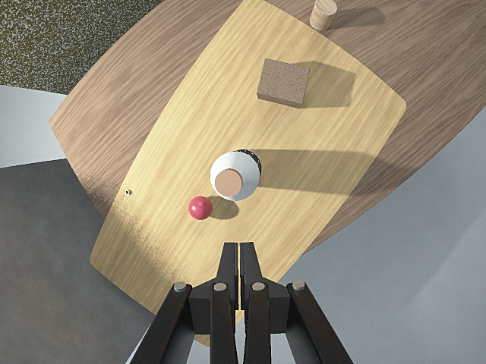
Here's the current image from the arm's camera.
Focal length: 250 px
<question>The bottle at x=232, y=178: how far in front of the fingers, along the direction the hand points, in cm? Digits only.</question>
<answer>14.9</answer>
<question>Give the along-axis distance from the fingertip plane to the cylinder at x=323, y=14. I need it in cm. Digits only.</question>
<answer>26.1</answer>
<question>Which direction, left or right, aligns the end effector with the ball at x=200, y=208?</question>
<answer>left</answer>
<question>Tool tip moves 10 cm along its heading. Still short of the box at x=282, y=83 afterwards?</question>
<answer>Yep.</answer>
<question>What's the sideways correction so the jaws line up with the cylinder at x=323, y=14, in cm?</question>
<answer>right 13.6</answer>
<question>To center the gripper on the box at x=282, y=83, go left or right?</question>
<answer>right</answer>
